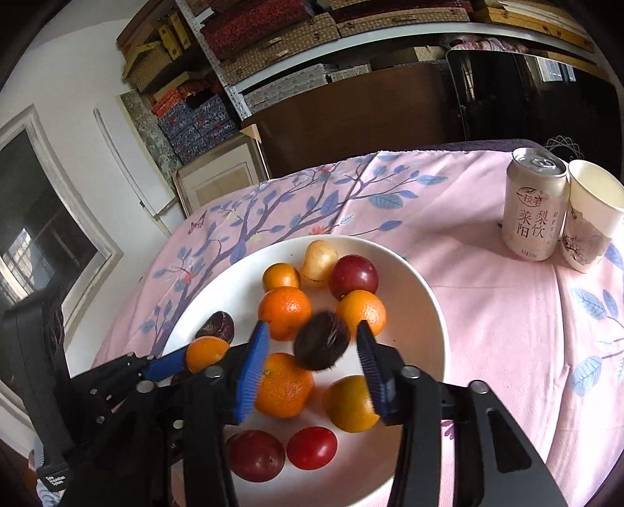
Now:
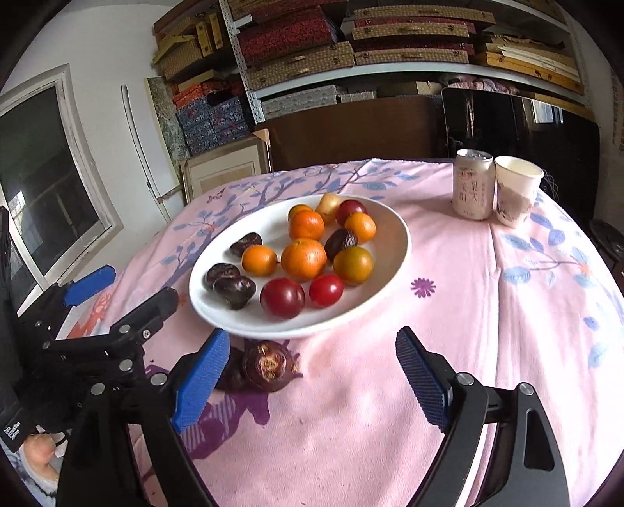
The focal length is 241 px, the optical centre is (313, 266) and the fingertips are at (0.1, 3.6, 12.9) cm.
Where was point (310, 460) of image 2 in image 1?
out of view
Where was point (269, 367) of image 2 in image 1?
out of view
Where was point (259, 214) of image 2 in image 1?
[230, 272]
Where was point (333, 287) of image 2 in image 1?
[322, 448]
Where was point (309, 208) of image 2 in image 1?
[289, 271]
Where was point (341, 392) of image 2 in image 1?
out of view
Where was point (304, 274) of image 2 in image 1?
[281, 415]
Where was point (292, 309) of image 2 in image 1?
[264, 476]
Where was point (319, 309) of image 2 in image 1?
[304, 470]
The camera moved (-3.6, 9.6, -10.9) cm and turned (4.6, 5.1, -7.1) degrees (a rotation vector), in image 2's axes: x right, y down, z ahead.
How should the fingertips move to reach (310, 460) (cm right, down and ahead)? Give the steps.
Same point in image 1: out of view, so can't triangulate
Estimated depth ≈ 12.3 cm
Right of the camera ≈ -0.2 cm
Down from the camera ≈ 13.1 cm
From the fingertips = (right, down, depth) - fingertips = (-0.2, 13.1, 12.3) - (0.1, 3.6, 12.9) = (-0.3, 9.5, -0.6) cm
Between the fingers? no
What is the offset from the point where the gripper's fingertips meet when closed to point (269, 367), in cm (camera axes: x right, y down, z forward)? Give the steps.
Same point in image 1: out of view, so can't triangulate
Estimated depth ≈ 16.4 cm
Right of the camera ≈ -3.3 cm
Down from the camera ≈ 7.5 cm
From the fingertips = (right, down, depth) - fingertips = (-3.3, 7.5, 16.4) - (0.1, 3.6, 12.9) = (-3.4, 3.9, 3.5) cm
Between the fingers? no
